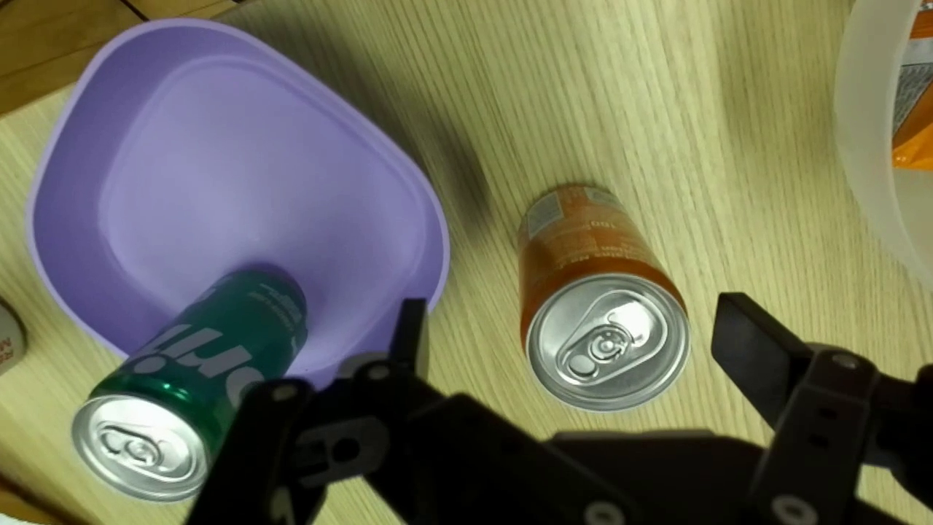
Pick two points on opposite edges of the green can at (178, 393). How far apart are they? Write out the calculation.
True size ≈ 12.2 cm
Endpoints: (111, 485), (273, 267)
Size in pixels = sqrt((273 - 111)^2 + (485 - 267)^2) = 272 px
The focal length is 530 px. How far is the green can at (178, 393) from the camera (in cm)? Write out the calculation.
Depth = focal length * true size / size in pixels = 530 * 12.2 / 272 = 23.8 cm
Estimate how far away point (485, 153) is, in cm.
25.9
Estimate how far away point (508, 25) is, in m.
0.238
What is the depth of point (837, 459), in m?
0.083
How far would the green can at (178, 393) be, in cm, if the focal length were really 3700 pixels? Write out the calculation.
Depth = focal length * true size / size in pixels = 3700 * 12.2 / 272 = 166.0 cm
